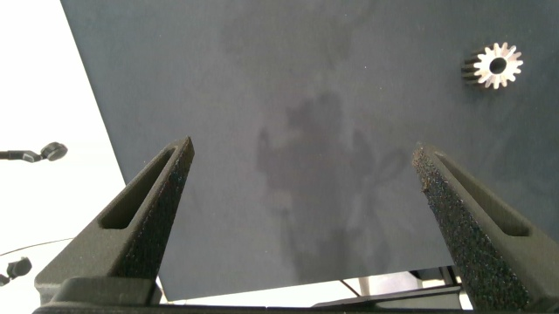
The depth of the loose gear near 496,66 is 276 millimeters.
The depth of the surface at 131,78 is 338 millimeters.
The depth of the surface at 210,198 is 360 millimeters.
The depth of the surface at 294,126 is 329 millimeters.
The depth of the surface at 171,78 is 333 millimeters.
